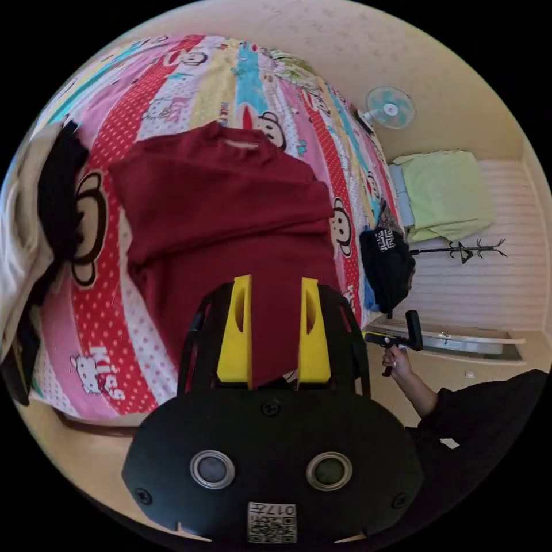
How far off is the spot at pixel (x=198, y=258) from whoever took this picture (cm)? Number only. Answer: 25.4
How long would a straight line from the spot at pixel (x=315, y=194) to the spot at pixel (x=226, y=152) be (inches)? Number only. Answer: 9.4
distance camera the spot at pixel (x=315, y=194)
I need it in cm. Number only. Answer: 37.4
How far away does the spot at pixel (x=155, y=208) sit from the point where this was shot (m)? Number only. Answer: 0.198
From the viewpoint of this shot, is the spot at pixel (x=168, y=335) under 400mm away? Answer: yes
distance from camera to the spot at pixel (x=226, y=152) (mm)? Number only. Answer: 272
